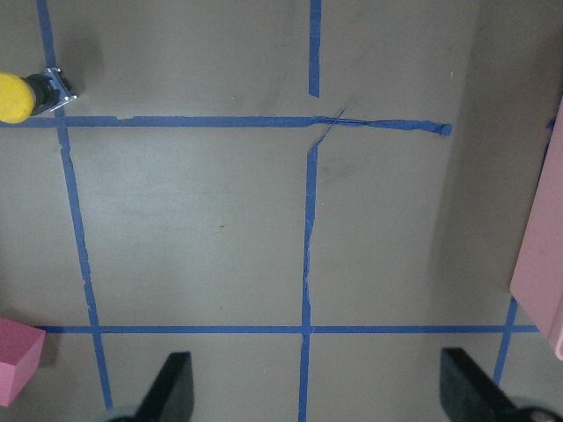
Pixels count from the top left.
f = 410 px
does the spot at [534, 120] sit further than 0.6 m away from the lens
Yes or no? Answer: No.
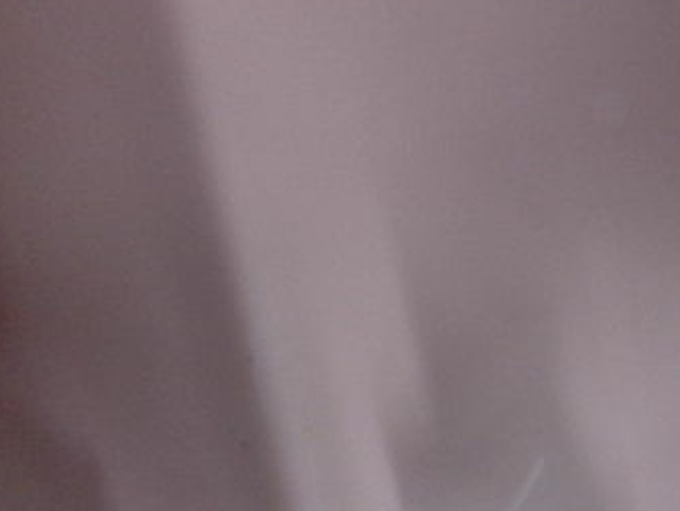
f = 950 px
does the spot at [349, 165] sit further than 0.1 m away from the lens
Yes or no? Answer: Yes.
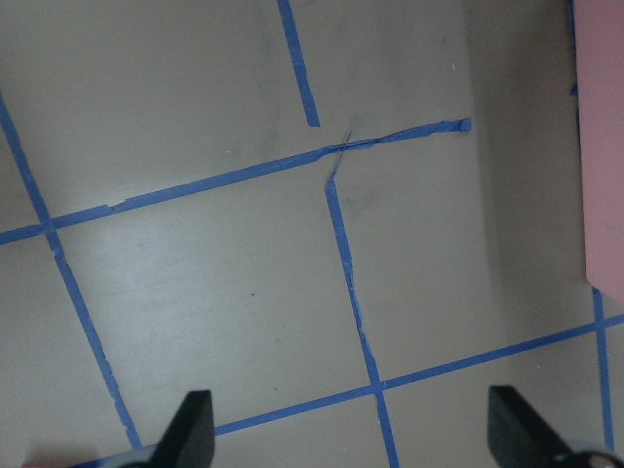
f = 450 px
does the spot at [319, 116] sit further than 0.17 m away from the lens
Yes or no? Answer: Yes.
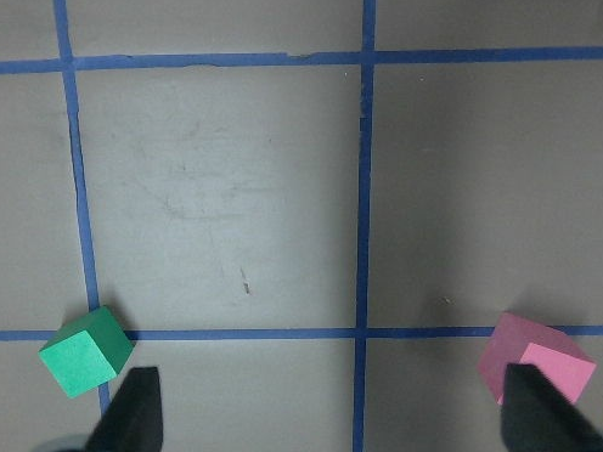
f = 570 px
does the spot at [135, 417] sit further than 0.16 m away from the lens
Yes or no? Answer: No.
